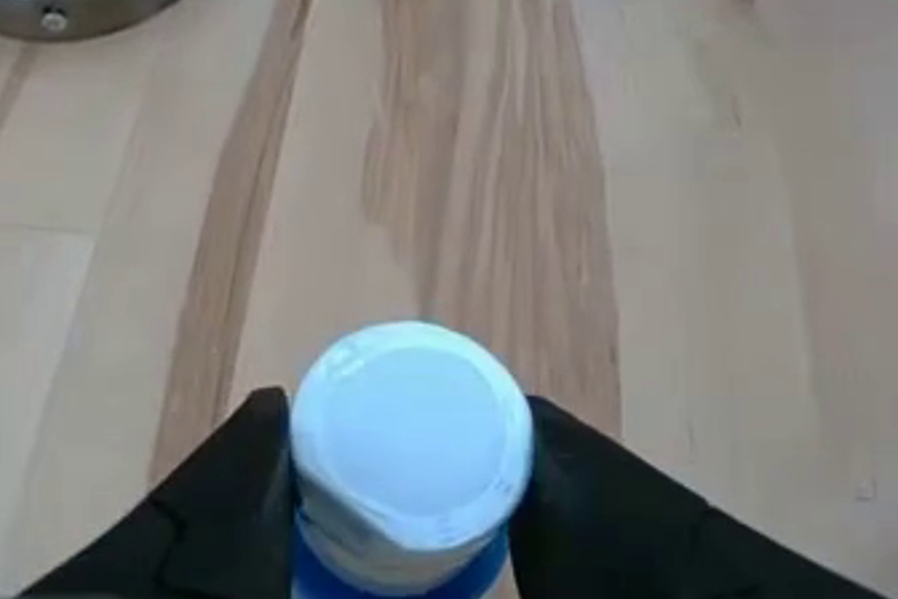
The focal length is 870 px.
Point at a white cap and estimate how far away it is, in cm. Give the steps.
Location: (412, 434)
Endpoints: (295, 457), (530, 457)
Size in the image = 530 - 295 = 235 px
Real size ≈ 2.4 cm
Distance = focal length * real size / size in the image = 870 * 2.4 / 235 = 8.9 cm
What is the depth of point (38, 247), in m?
0.233
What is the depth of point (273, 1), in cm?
27.3
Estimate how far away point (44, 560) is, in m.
0.191
